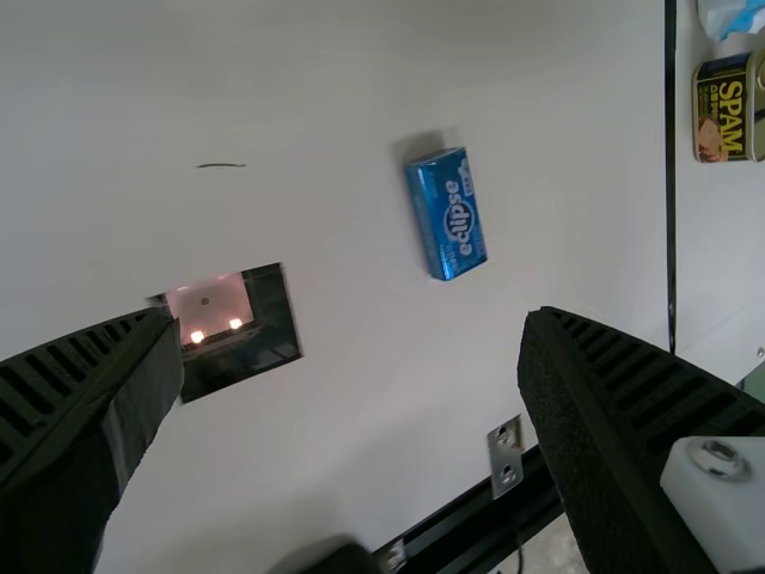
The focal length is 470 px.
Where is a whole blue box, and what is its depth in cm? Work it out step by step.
Position in the image: (439, 179)
Edge pixels: (433, 154), (463, 272)
Size in the image = √((463 - 433)² + (272 - 154)²) = 122 px
Physical size ≈ 7.7 cm
Depth = focal length × physical size / size in the image = 470 × 7.7 / 122 = 29.7 cm
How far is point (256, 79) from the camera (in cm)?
23.4
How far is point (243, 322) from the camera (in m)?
0.253
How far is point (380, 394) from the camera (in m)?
0.311
